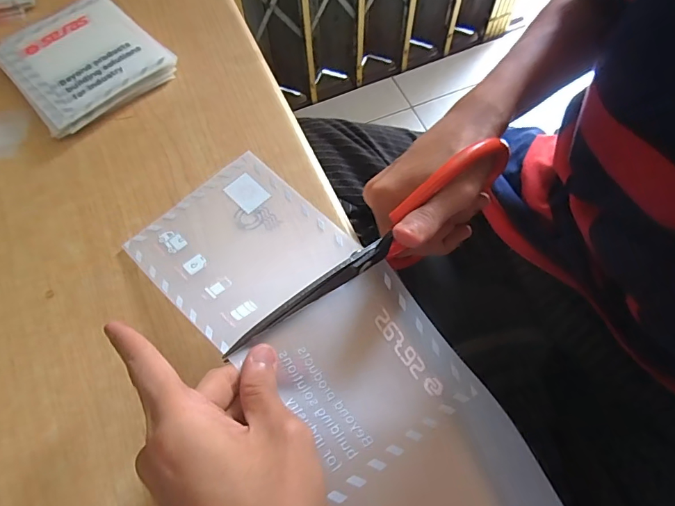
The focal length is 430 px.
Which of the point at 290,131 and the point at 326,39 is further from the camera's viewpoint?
the point at 326,39

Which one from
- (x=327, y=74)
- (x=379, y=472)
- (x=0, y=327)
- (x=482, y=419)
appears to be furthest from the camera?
(x=327, y=74)

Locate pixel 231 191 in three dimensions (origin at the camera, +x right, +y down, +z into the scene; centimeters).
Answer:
(-7.4, -4.3, 30.3)

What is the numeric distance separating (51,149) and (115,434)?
0.21m

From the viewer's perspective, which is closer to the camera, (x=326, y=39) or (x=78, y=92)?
(x=78, y=92)

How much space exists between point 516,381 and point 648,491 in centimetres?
12.9

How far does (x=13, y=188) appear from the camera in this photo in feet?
1.00

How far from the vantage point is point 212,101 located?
1.109 feet

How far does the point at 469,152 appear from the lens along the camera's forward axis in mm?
254

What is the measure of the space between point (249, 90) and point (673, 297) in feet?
1.09

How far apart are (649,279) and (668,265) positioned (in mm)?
17

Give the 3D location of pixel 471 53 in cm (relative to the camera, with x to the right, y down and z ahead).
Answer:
(43.6, -64.6, 142.5)

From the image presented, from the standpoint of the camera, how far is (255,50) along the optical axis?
0.36 m

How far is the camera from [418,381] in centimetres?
23.9

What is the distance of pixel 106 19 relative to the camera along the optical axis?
1.181 ft

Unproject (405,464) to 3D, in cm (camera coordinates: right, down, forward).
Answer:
(3.3, 10.3, 21.0)

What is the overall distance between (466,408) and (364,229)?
293 mm

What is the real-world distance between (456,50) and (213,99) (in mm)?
1321

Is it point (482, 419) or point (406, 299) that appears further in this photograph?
point (406, 299)

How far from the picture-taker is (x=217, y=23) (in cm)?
37.5

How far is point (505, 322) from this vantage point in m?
0.43

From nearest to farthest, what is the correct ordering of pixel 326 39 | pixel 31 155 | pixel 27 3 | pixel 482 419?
pixel 482 419
pixel 31 155
pixel 27 3
pixel 326 39

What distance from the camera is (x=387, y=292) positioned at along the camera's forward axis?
0.26 m
